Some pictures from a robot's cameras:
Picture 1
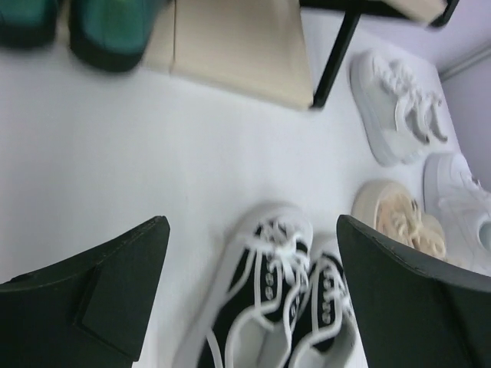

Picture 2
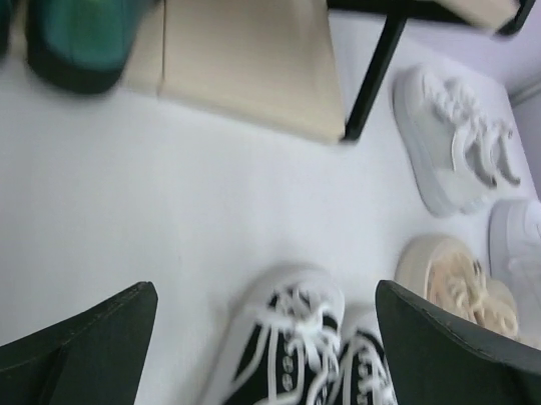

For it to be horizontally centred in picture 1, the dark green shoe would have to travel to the right.
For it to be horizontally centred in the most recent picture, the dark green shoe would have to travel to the right.
